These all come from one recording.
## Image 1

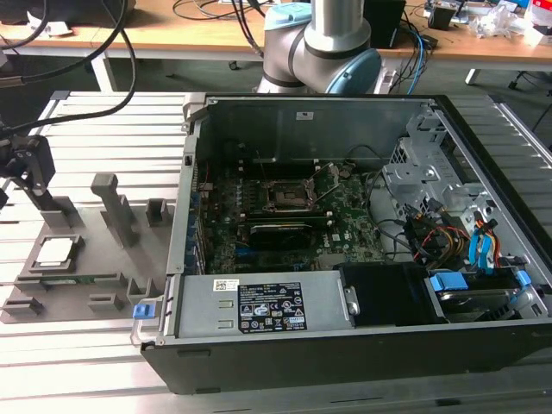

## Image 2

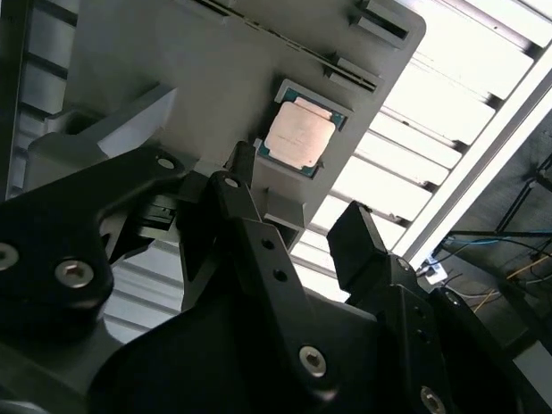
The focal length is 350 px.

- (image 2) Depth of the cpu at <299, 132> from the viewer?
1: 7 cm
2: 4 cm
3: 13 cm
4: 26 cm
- 4: 26 cm
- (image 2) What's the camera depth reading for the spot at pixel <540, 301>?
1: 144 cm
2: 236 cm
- 1: 144 cm
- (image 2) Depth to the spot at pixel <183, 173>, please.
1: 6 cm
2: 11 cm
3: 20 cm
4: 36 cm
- 2: 11 cm
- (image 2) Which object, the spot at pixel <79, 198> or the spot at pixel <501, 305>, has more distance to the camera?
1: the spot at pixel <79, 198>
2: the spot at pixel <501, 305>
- 2: the spot at pixel <501, 305>
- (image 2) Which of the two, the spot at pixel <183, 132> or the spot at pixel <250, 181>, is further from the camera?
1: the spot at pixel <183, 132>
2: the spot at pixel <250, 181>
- 1: the spot at pixel <183, 132>
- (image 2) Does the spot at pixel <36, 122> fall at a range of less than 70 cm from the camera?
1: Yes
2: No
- 1: Yes
